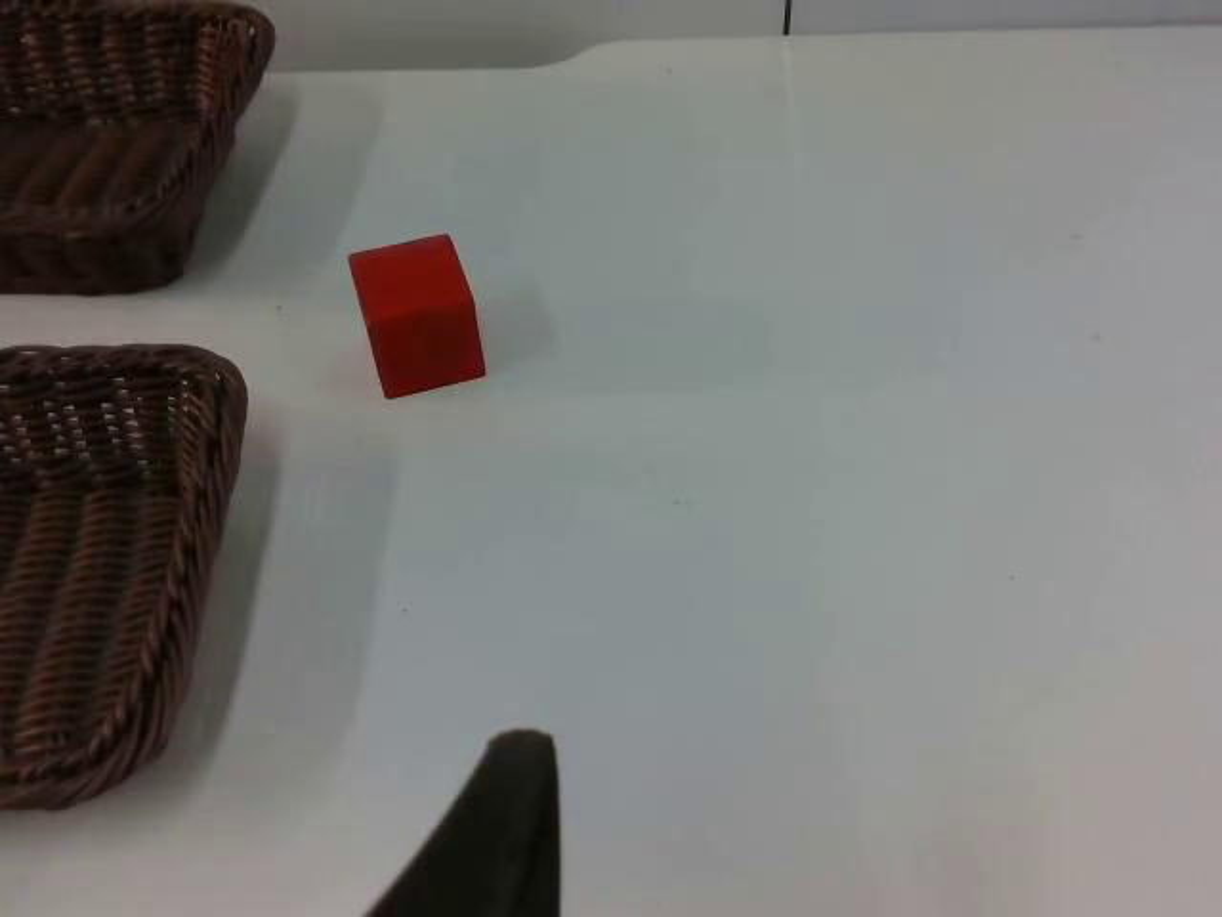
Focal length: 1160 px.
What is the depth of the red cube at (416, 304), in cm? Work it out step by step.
Physical size ≈ 6.8 cm
Endpoints: (401, 243), (437, 388)
Size in the image = √((437 - 401)² + (388 - 243)²) = 149 px
Distance = focal length × physical size / size in the image = 1160 × 6.8 / 149 = 52.9 cm
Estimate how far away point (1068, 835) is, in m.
0.397
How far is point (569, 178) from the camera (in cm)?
64.8
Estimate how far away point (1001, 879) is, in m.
0.389
